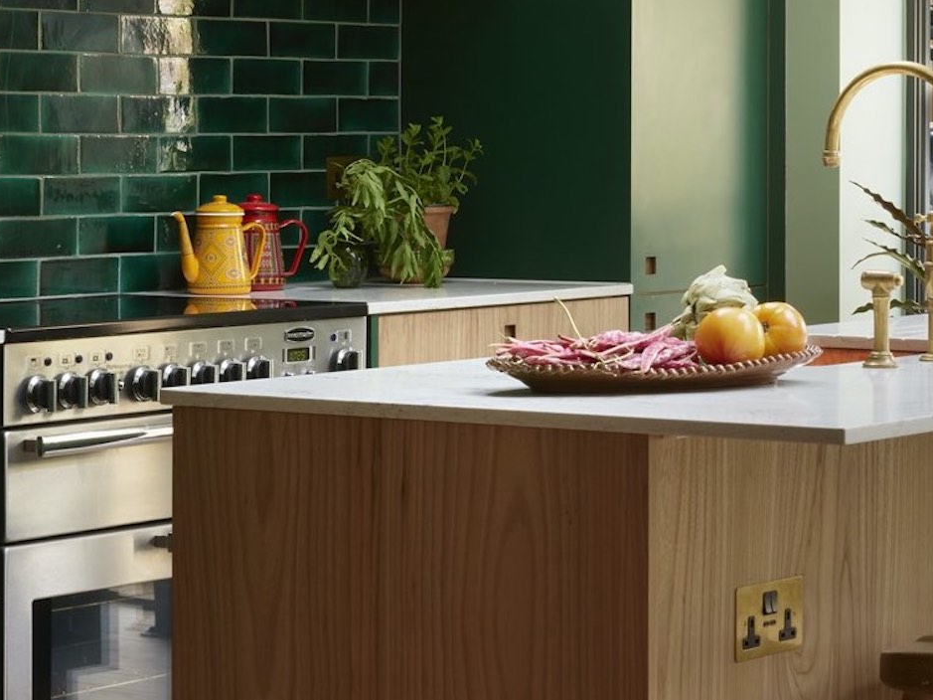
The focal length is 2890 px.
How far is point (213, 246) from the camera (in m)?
6.07
